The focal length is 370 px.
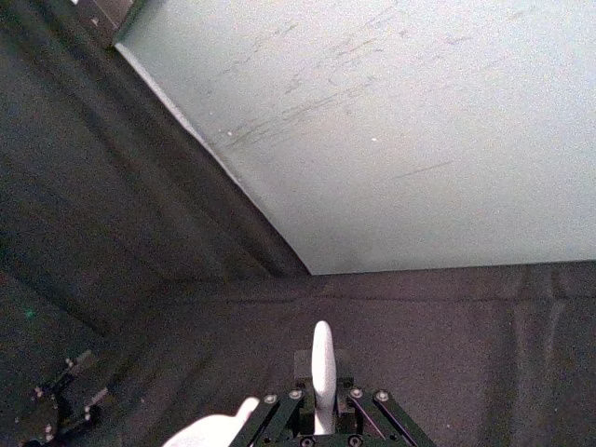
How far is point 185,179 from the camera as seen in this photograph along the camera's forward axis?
3.002 feet

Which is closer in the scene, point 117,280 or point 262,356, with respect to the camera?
point 262,356

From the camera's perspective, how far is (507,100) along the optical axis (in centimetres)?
52.9

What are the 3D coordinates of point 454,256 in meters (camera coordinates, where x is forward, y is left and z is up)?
(0.791, -0.341, -0.070)

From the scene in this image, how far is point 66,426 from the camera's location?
16.04 inches

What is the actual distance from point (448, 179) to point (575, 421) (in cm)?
49.3

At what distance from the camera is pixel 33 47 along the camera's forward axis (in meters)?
0.751

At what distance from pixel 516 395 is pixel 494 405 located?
17 mm

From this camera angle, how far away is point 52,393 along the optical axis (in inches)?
17.37

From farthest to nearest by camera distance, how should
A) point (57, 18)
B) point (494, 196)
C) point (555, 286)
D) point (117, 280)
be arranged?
point (117, 280), point (57, 18), point (494, 196), point (555, 286)

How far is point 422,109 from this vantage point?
59.8cm

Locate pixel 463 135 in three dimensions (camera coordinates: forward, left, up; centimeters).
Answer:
(59.7, -27.1, 14.6)

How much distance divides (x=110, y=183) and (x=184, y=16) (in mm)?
410

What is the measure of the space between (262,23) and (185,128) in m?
0.356

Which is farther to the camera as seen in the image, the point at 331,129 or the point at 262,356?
the point at 331,129

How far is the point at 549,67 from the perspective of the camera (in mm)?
479

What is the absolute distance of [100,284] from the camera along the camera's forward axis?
0.872m

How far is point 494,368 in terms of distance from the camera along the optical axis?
28.2 centimetres

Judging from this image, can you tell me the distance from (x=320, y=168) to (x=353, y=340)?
473mm

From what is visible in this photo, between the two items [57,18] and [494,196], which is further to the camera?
[57,18]

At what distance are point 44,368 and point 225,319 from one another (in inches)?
20.47

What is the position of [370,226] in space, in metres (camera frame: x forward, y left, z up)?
(0.852, -0.168, -0.006)

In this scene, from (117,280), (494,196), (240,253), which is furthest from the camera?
(240,253)
